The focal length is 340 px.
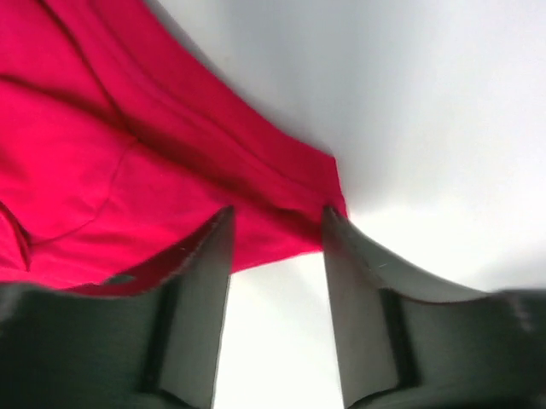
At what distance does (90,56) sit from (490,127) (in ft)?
0.59

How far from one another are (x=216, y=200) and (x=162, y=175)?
2.8 cm

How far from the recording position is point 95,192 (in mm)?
155

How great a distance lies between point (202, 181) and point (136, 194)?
34 mm

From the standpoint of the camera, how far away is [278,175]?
0.15m

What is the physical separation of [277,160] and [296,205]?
0.02 m

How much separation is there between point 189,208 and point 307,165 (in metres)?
0.06

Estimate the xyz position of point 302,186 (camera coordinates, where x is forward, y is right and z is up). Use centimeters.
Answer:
(15.2, 1.3, 1.2)

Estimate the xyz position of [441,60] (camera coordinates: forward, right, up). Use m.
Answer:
(0.130, 0.069, 0.063)

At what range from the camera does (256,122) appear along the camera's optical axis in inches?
5.78

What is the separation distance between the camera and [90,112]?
5.70 inches

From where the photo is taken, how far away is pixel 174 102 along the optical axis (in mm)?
141

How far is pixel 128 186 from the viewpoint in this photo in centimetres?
15.4

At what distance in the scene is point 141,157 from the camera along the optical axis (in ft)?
0.49

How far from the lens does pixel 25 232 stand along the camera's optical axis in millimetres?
178

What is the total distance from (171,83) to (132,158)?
3.9 centimetres

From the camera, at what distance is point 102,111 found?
5.72 inches

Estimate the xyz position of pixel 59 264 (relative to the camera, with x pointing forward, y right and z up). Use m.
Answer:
(0.183, -0.127, -0.031)
